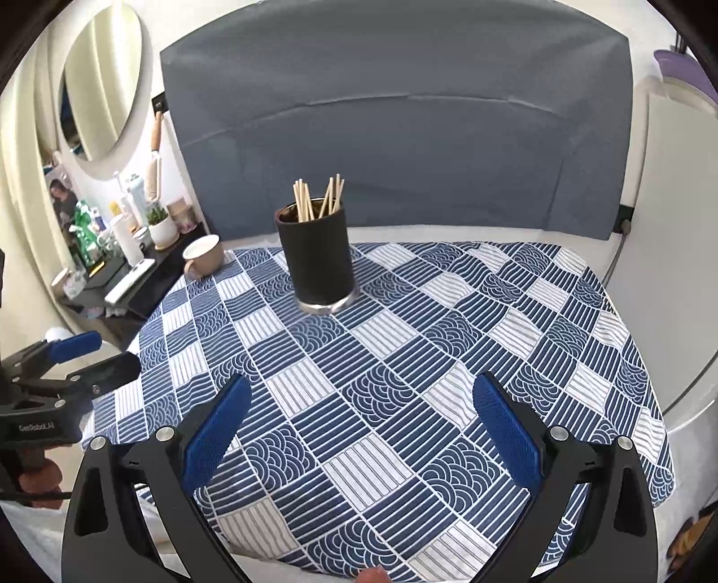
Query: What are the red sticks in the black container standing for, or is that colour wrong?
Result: The colour is wrong; they're pale wood-coloured
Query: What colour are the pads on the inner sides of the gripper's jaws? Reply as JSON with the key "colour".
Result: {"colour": "blue"}
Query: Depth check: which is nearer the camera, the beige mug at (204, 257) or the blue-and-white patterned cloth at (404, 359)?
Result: Going with the blue-and-white patterned cloth.
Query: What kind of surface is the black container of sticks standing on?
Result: A table covered with a patterned cloth
